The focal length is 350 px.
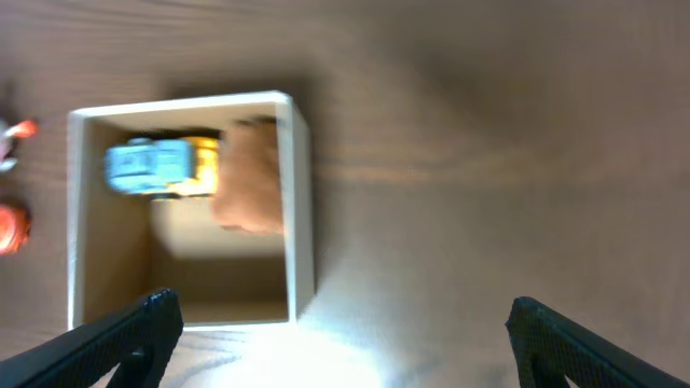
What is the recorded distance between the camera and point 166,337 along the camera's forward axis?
0.090 metres

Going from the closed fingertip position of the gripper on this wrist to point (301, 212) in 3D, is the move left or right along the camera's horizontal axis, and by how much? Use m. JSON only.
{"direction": "left", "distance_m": 0.036}

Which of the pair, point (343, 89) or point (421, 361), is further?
point (343, 89)

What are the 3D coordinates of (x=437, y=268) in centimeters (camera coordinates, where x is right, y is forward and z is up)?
(9.9, 36.1, -7.9)

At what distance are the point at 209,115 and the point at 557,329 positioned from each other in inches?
12.09

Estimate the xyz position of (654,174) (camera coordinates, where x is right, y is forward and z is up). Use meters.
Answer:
(0.319, 0.352, 0.019)

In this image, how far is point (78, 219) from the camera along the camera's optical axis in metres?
0.291

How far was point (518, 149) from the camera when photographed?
0.366 m

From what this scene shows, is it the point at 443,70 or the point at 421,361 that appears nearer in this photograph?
the point at 421,361

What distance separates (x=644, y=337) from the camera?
0.339 metres

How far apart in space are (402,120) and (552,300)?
0.784ft

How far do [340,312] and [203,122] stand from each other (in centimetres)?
23.3

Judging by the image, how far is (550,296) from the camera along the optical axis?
1.147ft

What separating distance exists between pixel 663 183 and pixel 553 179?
0.107m

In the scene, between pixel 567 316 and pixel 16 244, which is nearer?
pixel 567 316

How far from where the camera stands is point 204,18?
40.7 centimetres

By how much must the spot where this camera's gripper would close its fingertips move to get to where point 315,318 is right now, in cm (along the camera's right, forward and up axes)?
(-2.8, 27.2, -9.7)

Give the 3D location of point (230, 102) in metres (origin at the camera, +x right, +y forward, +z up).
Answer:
(-0.094, 0.293, 0.075)

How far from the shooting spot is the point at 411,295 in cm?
36.1

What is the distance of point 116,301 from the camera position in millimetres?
330

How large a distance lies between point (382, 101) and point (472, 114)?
9.8cm

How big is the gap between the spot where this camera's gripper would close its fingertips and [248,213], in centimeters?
22.4

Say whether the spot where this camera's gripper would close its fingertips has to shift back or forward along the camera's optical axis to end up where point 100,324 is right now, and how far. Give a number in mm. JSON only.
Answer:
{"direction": "back", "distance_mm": 22}

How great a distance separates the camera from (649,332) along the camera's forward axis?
339 mm
